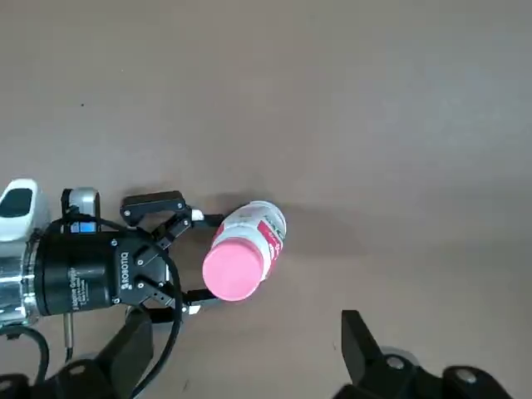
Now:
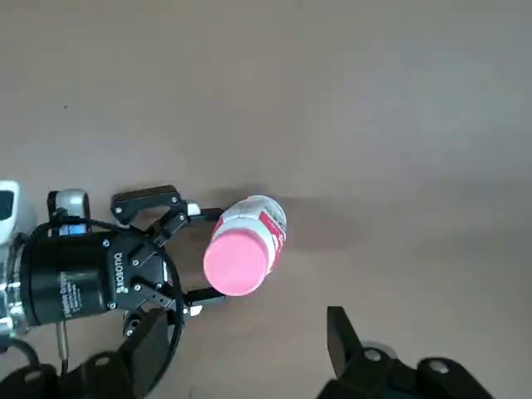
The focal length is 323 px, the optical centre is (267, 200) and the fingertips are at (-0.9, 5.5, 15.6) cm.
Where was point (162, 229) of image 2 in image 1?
[167, 232]
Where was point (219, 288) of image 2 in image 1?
[216, 292]
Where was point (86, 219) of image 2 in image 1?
[96, 217]
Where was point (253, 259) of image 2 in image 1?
[248, 267]
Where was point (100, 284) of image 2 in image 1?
[106, 281]
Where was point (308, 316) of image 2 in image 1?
[305, 319]
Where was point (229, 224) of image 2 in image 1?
[228, 232]
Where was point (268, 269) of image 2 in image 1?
[263, 277]
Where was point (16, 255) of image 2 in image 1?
[31, 249]
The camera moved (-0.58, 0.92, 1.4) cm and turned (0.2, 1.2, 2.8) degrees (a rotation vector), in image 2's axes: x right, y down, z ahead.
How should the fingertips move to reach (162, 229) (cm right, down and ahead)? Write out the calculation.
Match in image 1: (167, 232)
Lens distortion: small
Without the rotation = (167, 232) rotated by (-0.2, -1.2, -2.8) degrees = (161, 238)
Shift in y = 238 - 229 = 9 px, too small to triangulate
Depth ≈ 29.9 cm
Right of the camera = (x - centre x) · depth / focal length = (162 - 267) · 29.9 / 323 = -9.7 cm
Down from the camera = (y - centre y) · depth / focal length = (229 - 200) · 29.9 / 323 = 2.7 cm
From the fingertips = (right, down, depth) - fingertips = (-9.7, 2.7, 29.9) - (-0.9, 5.5, 15.6) = (-8.8, -2.8, 14.3) cm
Between the fingers? no
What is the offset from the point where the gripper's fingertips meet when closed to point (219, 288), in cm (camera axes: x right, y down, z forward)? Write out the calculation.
Match in image 1: (216, 292)
Lens distortion: small
Without the rotation = (216, 292) rotated by (-0.2, -1.2, -2.8) degrees = (214, 296)
Shift in y = 296 - 288 = 8 px, too small to triangulate
Depth ≈ 19.6 cm
Right of the camera = (x - centre x) · depth / focal length = (219 - 267) · 19.6 / 323 = -2.9 cm
Down from the camera = (y - centre y) · depth / focal length = (288 - 200) · 19.6 / 323 = 5.3 cm
From the fingertips = (right, down, depth) - fingertips = (-2.9, 5.3, 19.6) - (-0.9, 5.5, 15.6) = (-2.0, -0.2, 4.0) cm
Between the fingers? no
